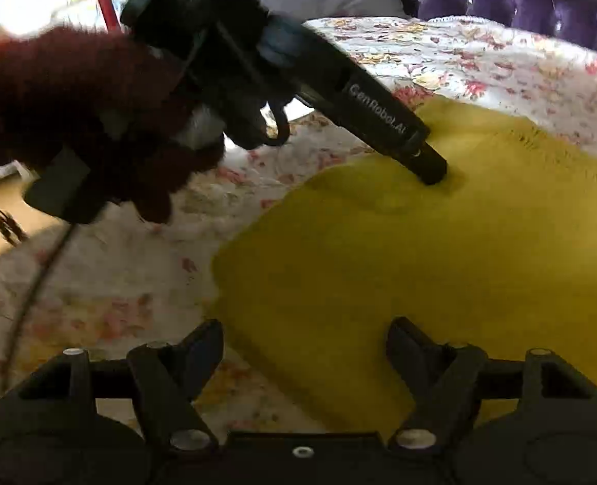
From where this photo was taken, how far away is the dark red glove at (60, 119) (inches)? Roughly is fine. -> 5 in
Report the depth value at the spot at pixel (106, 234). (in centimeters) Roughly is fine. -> 22 cm
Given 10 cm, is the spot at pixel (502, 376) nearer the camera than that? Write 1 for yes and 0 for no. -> 1
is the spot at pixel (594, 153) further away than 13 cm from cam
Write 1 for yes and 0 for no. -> 1
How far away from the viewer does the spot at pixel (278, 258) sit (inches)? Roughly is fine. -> 7 in
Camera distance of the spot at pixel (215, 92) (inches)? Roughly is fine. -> 5 in
